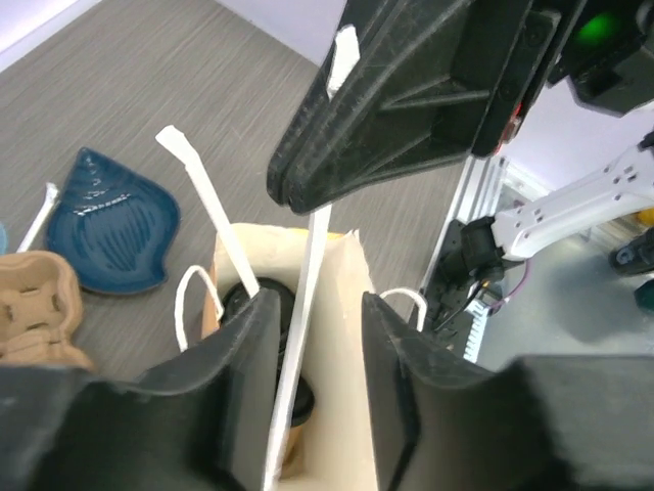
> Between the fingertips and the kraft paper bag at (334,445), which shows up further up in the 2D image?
The fingertips.
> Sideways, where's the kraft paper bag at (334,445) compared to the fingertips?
Right: 1.0 cm.
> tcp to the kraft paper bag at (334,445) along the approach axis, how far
About 1.8 cm.
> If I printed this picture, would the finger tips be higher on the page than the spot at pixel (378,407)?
Yes.
